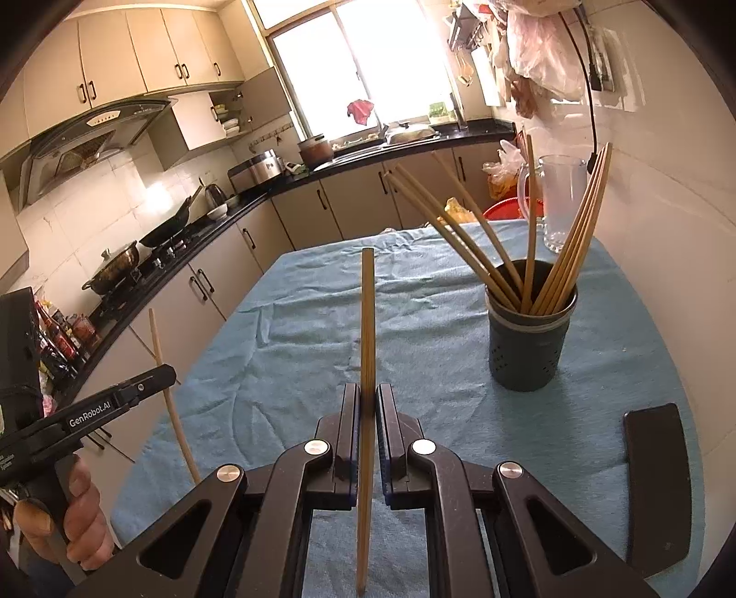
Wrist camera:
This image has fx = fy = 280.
**Need to know the nearer one: point [503, 421] or the dark utensil holder at [529, 341].**
dark utensil holder at [529, 341]

**please estimate depth for point [384, 337]
(Unit: cm) Round it. Leave out the unit.**
35

**the depth at point [392, 226]? (Unit: cm) Round it. Leave out the unit.**
153

**Guess how far point [347, 449] is from the lens. (Unit: cm) Round it. Leave out the unit.**
8

**Under 310 cm from the camera, point [155, 188]?**
yes

**distance camera point [381, 250]
(Unit: cm) Round it. Leave out the unit.**
54

**Point [155, 188] to the dark utensil holder at [529, 341], how far? (Unit: cm) Round it. Leave out the unit.**
197

**Work out how far point [582, 316] is from the camera's viewpoint. (Unit: cm) Round it. Leave out the unit.**
27

